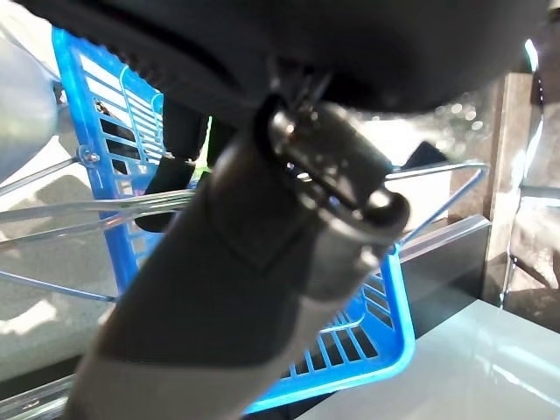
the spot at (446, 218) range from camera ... 0.93 m
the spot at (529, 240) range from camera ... 0.88 m
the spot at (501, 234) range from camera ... 0.88 m
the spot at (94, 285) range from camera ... 0.46 m
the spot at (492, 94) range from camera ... 0.75 m
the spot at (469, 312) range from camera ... 0.85 m
